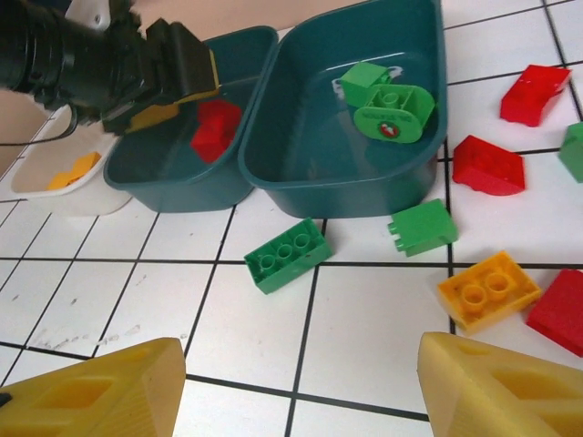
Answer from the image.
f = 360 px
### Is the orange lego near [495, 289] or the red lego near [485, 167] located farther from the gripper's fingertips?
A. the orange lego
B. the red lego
B.

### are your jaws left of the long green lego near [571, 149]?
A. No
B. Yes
B.

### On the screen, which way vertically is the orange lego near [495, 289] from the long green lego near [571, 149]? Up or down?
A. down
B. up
A.

